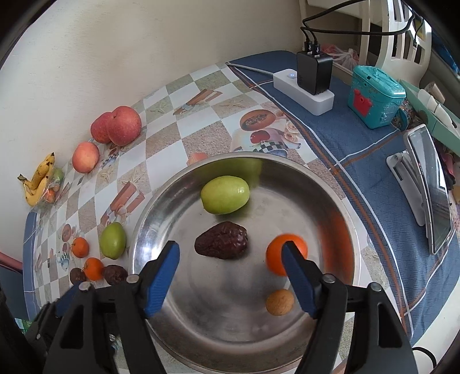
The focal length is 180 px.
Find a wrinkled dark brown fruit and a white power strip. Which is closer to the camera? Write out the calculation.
Wrinkled dark brown fruit: at (226, 240), depth ≈ 15.1 cm
White power strip: at (318, 104), depth ≈ 21.0 cm
Comparison: 15.1 < 21.0
Closer to the camera: wrinkled dark brown fruit
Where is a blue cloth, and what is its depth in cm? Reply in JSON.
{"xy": [336, 134], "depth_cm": 19.7}
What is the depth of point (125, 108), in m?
0.256
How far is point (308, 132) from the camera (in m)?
0.203
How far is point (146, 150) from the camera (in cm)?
26.0
